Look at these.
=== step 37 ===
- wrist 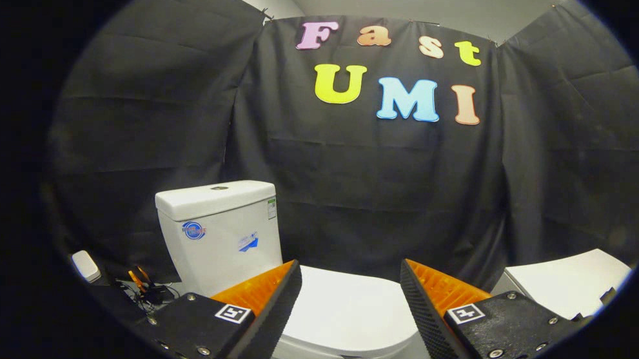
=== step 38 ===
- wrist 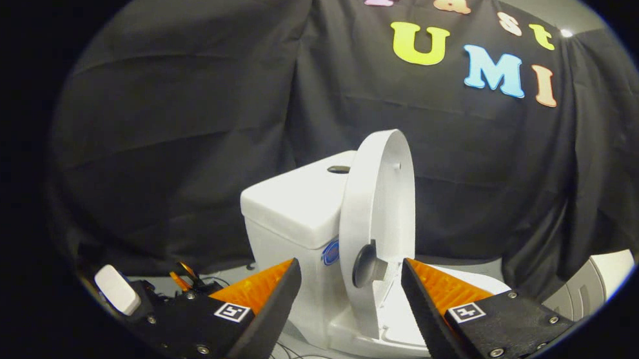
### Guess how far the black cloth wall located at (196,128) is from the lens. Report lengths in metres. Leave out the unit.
0.746

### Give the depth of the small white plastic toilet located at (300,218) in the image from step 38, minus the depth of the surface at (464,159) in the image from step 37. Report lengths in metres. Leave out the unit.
-0.786

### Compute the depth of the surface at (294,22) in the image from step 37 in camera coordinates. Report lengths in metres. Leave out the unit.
1.188

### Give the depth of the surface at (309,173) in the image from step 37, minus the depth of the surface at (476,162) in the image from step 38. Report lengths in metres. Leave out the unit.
0.375

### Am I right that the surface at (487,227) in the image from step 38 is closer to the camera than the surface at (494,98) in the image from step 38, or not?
no

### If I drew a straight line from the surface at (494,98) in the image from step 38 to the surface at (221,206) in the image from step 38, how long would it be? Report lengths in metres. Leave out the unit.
1.566

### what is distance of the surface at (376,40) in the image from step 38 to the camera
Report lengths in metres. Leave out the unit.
0.877

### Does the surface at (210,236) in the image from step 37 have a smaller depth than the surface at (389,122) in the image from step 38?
yes

